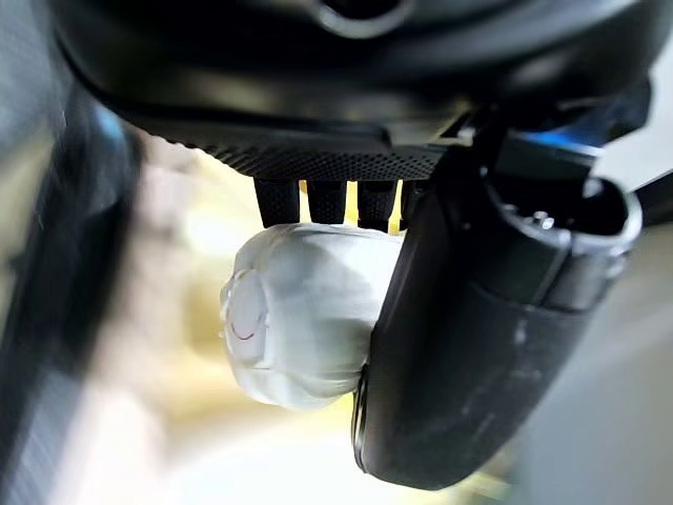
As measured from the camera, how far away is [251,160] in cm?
7.2

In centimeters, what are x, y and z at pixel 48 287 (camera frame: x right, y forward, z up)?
(-12.5, 13.0, -0.9)

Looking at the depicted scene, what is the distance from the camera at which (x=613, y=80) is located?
44 mm

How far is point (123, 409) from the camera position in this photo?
113 mm

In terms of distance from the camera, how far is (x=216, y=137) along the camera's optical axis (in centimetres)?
5.9

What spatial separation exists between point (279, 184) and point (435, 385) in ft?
0.260

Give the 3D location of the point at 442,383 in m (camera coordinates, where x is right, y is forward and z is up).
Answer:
(0.017, 0.061, -0.022)

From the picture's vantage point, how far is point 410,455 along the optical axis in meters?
0.074

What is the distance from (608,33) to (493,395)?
5.7cm

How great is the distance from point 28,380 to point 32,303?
0.101 ft

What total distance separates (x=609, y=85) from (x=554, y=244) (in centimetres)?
2.4

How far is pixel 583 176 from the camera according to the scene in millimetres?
49

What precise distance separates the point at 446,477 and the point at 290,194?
97 millimetres

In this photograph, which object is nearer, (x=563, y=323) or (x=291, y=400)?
(x=563, y=323)

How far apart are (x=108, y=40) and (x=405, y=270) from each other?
57 millimetres

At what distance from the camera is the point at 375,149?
62 millimetres

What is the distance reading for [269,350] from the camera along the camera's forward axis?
0.271 ft

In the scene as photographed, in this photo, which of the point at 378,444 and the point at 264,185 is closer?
the point at 378,444

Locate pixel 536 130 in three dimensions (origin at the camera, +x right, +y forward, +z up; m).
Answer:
(0.027, 0.047, 0.020)

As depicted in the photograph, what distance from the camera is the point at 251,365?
8.5 centimetres

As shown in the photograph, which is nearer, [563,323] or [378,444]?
[563,323]

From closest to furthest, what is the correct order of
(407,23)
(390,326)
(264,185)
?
(407,23)
(390,326)
(264,185)

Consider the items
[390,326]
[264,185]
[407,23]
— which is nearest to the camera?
[407,23]
